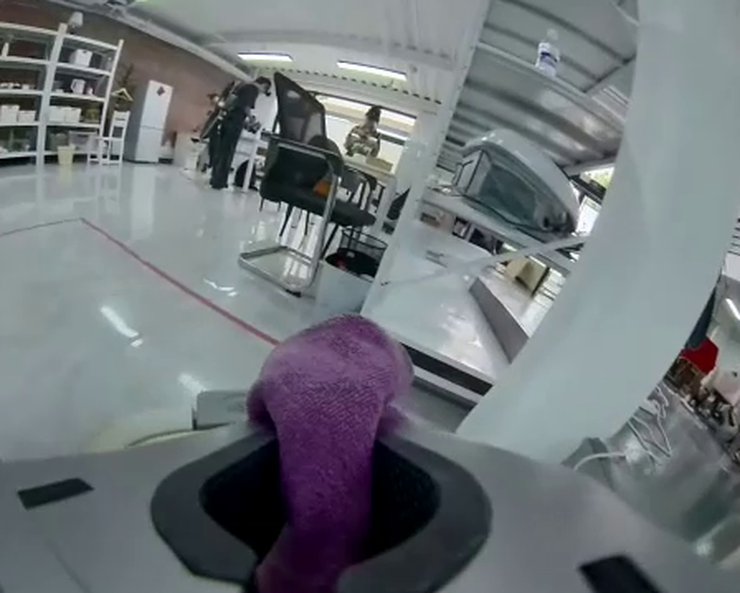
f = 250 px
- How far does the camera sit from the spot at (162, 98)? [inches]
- about 113.2 in
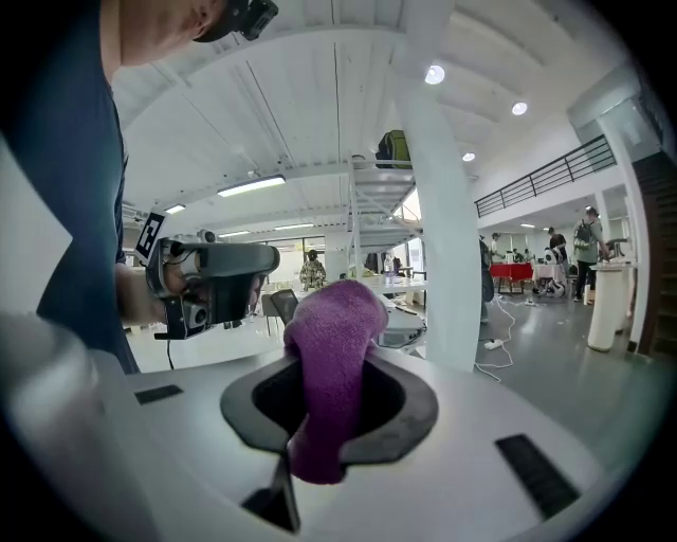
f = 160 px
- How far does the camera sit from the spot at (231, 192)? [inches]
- about 84.6 in
